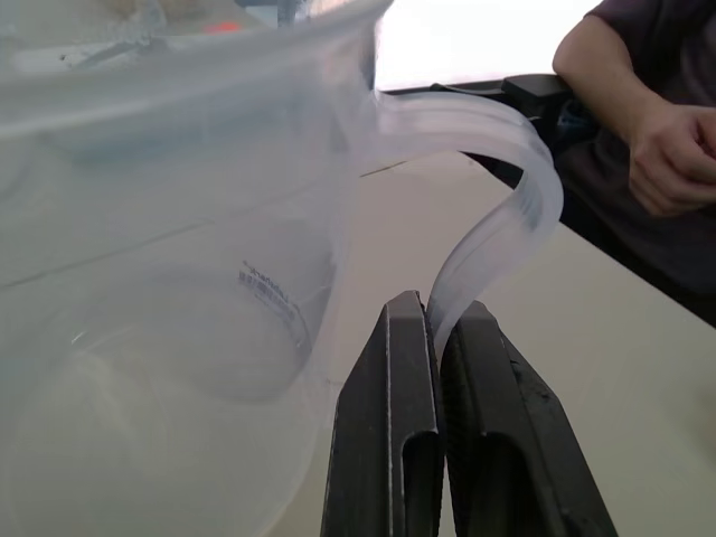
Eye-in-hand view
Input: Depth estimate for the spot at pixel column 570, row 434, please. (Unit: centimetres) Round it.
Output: ~6 cm
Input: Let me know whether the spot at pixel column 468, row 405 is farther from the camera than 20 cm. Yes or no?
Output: no
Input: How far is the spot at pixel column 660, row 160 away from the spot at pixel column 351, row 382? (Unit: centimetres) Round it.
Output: ~52 cm
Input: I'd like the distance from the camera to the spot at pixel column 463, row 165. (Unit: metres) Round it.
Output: ~0.31 m
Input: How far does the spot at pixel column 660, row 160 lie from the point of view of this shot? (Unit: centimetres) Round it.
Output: ~46 cm
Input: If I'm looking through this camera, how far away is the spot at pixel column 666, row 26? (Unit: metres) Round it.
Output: ~0.61 m
